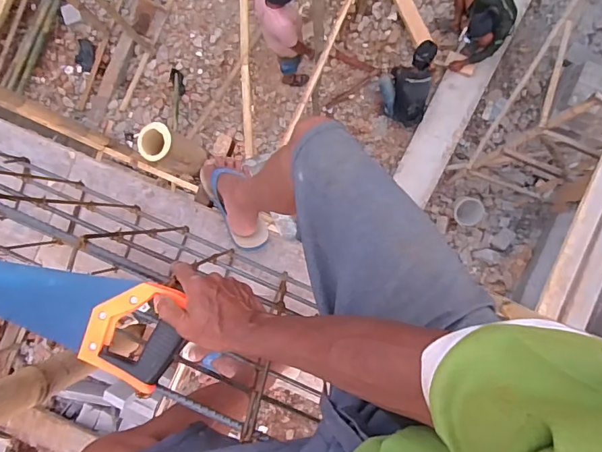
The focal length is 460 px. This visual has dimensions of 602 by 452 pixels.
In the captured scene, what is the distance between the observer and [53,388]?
774 mm

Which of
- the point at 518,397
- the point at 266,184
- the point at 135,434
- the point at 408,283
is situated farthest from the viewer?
the point at 266,184

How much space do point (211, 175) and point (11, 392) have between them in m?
0.60

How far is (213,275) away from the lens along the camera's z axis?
531 mm

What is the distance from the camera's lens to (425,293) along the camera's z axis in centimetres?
47.4

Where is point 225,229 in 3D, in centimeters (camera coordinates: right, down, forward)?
(-17.4, 0.8, 104.9)

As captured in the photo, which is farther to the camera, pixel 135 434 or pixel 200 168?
pixel 200 168

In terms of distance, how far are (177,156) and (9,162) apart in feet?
1.41

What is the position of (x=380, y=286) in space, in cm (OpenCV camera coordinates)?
(8.4, 6.4, 49.2)

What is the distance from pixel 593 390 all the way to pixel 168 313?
399 millimetres

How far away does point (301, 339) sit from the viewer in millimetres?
434

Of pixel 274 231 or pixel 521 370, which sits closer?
pixel 521 370

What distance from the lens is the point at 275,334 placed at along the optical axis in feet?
1.53

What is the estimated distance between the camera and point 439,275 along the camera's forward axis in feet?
1.57

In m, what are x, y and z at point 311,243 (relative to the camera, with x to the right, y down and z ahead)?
(0.012, 0.021, 0.565)

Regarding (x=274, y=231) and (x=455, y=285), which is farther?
(x=274, y=231)

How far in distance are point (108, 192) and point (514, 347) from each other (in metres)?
1.01

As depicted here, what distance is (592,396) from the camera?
22.4 centimetres

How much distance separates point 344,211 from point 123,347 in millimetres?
392

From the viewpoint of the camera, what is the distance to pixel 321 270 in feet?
1.81

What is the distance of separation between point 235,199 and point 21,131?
0.58m

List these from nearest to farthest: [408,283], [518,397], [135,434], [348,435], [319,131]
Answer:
1. [518,397]
2. [348,435]
3. [408,283]
4. [319,131]
5. [135,434]

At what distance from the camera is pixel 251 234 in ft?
3.37
